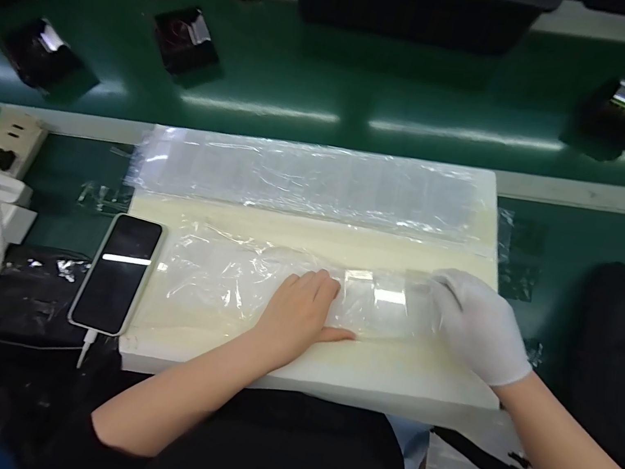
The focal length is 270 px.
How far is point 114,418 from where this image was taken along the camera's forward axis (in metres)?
0.287

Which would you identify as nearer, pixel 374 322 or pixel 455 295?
pixel 455 295

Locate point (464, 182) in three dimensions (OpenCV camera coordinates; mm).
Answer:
(220, -75, 394)

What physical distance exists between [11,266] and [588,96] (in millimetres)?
896

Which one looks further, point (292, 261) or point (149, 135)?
point (149, 135)

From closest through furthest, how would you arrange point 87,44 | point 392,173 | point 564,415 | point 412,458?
point 564,415
point 392,173
point 412,458
point 87,44

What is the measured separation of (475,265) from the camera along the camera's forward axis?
1.288ft

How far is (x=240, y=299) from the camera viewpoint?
1.187ft

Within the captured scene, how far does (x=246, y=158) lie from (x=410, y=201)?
245 mm

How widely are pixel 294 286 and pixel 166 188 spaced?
234 millimetres

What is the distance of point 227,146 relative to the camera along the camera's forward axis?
15.91 inches

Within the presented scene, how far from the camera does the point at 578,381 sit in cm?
33.9

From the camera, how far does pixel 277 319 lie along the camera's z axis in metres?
0.341

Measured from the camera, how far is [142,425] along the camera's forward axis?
279 mm

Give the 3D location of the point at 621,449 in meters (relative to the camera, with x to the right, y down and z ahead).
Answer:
(0.313, 0.217, 0.277)

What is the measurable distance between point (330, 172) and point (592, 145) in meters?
0.447

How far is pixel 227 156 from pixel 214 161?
0.066 ft

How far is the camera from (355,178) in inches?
15.56

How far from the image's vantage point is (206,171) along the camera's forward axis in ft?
1.312

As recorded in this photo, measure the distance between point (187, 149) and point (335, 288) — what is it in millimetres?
288

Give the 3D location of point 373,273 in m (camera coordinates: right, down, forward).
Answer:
(0.084, 0.053, 0.377)

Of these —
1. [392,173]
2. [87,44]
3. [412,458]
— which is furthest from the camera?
[87,44]

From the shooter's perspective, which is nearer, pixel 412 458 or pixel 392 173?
pixel 392 173
